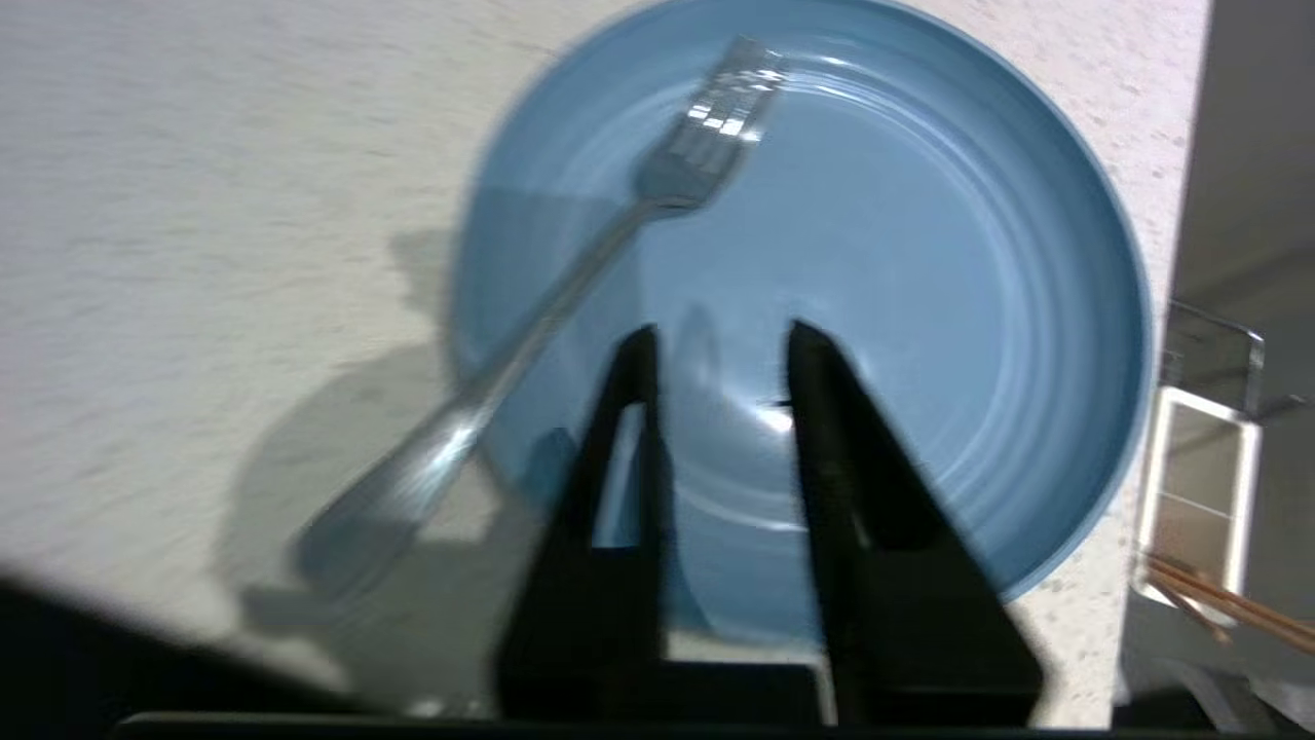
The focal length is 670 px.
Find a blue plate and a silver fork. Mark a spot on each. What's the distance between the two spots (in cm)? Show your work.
Blue plate: at (915, 224), depth ≈ 20.7 cm
Silver fork: at (678, 173), depth ≈ 20.1 cm
Difference across the image ≈ 7.5 cm
Depth difference = 20.7 − 20.1 = 0.6 cm
Distance = √(difference across the image² + depth difference²) = √(7.5² + 0.6²) = 7.5 cm
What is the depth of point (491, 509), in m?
0.179
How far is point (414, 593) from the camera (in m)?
0.173
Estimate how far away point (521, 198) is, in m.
0.192
